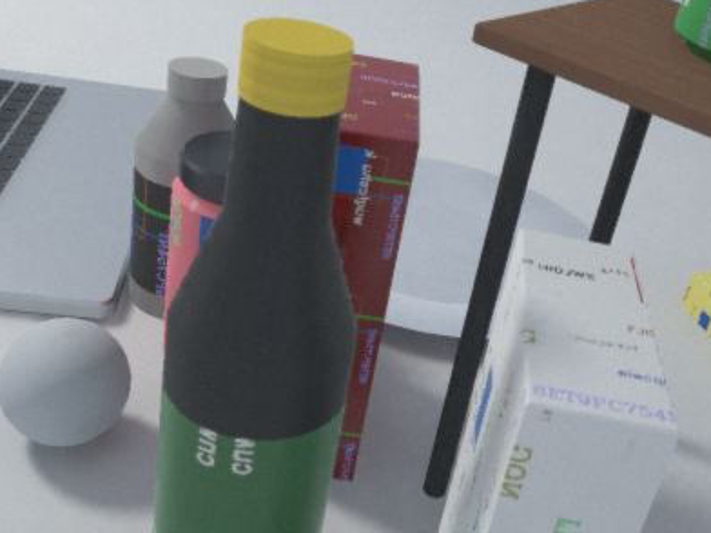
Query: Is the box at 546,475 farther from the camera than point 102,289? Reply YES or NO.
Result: NO
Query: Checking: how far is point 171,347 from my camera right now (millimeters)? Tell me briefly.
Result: Close to 292 mm.
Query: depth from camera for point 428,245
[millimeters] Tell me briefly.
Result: Close to 645 mm.
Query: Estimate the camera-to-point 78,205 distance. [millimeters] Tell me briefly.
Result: Its depth is about 604 mm.
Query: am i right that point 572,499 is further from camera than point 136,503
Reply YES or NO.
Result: NO
